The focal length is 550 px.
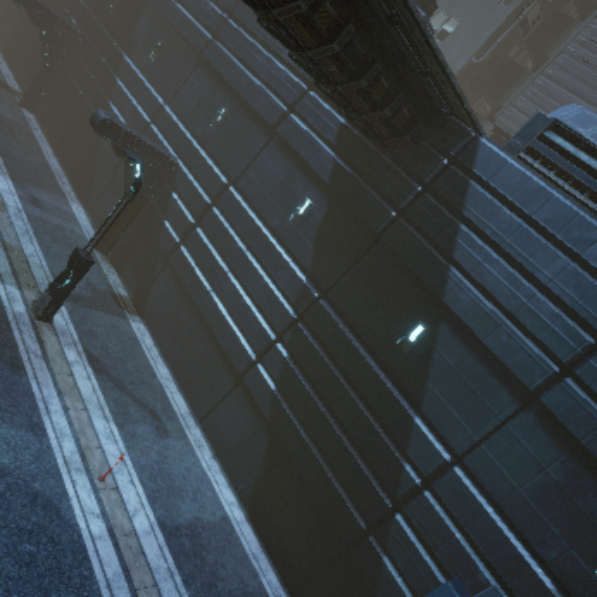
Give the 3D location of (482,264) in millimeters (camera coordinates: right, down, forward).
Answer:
(4487, -766, 14098)

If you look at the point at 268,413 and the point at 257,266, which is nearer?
the point at 268,413

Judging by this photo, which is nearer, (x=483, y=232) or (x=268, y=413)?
(x=483, y=232)

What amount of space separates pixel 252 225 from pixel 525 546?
12091mm

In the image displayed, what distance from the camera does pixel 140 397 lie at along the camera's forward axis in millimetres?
16597

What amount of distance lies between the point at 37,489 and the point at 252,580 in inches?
243

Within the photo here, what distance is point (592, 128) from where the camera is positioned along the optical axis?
14356 millimetres

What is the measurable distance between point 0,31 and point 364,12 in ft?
106

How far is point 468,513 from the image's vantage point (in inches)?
498

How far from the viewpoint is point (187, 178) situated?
21.0 m

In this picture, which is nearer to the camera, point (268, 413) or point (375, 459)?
point (375, 459)

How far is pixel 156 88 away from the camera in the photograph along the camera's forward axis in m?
24.3

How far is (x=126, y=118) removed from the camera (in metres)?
24.2

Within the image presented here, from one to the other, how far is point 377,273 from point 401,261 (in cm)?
81

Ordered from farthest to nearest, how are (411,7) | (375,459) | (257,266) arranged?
(257,266) → (375,459) → (411,7)

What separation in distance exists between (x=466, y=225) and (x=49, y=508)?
12075mm

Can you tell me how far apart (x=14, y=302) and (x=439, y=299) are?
11933mm

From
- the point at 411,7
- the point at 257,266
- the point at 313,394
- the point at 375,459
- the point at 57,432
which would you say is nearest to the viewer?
the point at 411,7

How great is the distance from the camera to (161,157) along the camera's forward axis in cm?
2095

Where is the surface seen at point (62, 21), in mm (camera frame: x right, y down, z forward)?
(-11584, -13392, 27229)

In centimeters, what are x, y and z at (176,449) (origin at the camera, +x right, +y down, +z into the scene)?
(-366, 453, 1592)

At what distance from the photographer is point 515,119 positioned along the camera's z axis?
87.7 feet

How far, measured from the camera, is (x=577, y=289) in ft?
42.0
